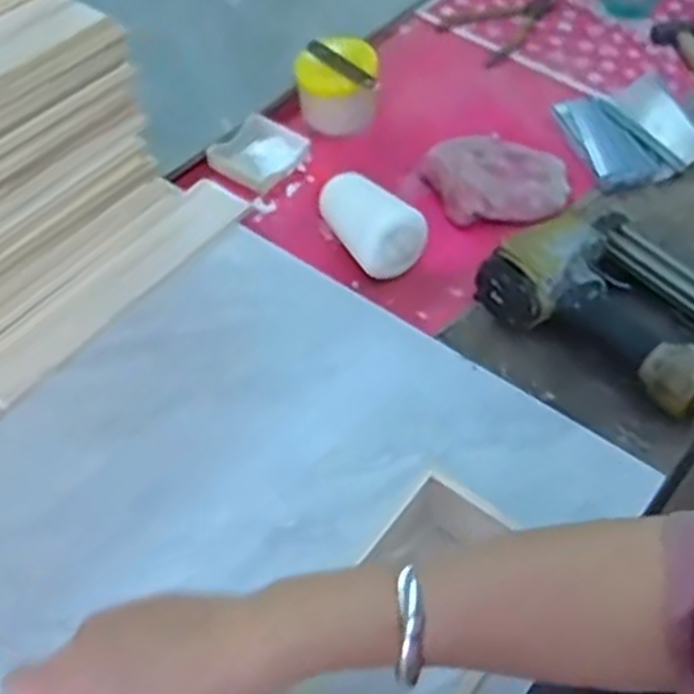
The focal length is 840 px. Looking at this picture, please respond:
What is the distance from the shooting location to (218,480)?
584 millimetres

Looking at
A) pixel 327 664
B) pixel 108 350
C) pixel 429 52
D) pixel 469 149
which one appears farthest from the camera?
pixel 429 52

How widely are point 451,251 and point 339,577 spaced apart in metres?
0.426

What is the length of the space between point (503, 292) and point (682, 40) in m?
0.474

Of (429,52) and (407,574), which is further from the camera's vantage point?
(429,52)

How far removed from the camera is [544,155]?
2.690ft

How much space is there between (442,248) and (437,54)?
303 millimetres

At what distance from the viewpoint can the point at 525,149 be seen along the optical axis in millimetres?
828

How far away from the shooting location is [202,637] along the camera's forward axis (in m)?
0.364

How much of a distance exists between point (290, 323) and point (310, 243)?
0.421 feet

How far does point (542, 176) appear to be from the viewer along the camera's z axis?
794mm

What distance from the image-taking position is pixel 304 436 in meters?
0.597

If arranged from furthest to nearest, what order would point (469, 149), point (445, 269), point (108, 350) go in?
point (469, 149), point (445, 269), point (108, 350)

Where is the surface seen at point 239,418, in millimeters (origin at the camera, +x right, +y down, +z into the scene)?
(-76, 52, 606)

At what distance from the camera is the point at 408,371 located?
2.073 ft

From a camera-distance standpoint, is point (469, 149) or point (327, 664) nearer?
point (327, 664)

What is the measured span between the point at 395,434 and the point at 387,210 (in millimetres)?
211

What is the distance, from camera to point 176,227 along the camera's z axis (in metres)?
0.748

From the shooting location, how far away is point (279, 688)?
1.172ft

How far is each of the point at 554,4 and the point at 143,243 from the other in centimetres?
58.5

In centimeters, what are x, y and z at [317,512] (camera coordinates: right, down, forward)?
(-2.0, 11.3, 56.8)

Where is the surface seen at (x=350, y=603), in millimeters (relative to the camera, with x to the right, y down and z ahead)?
(2, 114, 367)

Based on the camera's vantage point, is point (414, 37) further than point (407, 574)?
Yes
